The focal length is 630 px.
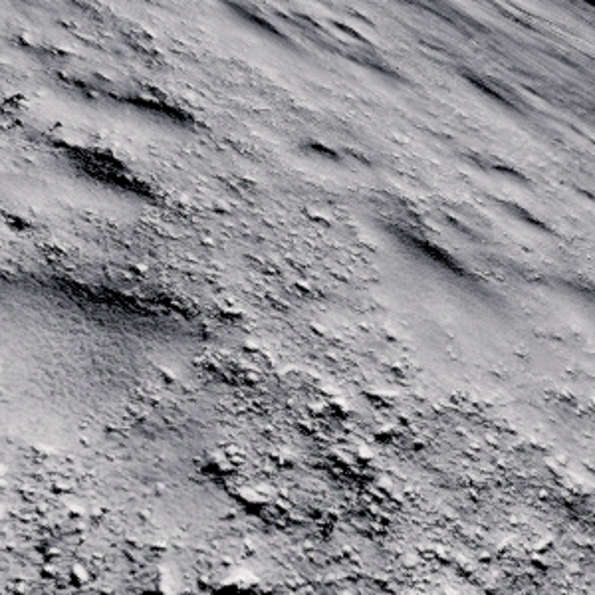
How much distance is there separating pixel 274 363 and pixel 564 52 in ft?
51.9

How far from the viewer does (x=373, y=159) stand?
583 centimetres

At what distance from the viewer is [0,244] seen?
3.41 m

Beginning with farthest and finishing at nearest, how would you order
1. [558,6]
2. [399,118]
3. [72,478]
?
[558,6] > [399,118] > [72,478]

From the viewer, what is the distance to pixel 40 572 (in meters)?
2.46

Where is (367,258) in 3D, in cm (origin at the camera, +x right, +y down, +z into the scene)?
(53, -30, 457)

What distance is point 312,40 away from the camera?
7687 mm

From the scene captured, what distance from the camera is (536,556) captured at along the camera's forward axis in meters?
3.22

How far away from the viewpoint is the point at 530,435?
385 cm

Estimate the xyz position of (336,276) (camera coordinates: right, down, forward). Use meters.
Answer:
(0.28, -0.16, 4.26)

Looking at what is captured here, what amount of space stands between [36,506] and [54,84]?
3.12 meters

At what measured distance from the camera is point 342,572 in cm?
281

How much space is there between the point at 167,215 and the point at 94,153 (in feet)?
2.16

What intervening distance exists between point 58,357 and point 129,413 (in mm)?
405

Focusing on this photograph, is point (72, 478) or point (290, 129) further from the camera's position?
point (290, 129)

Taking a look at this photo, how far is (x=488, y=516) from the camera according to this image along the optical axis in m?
3.29

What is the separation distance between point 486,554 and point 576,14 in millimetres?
22579

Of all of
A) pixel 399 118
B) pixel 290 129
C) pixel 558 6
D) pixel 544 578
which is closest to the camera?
pixel 544 578

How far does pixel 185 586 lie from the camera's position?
2.58m

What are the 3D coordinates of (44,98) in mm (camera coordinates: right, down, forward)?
(-1645, -1364, 4474)

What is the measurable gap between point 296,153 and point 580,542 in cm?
351

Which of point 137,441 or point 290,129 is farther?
point 290,129

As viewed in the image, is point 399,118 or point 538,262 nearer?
point 538,262
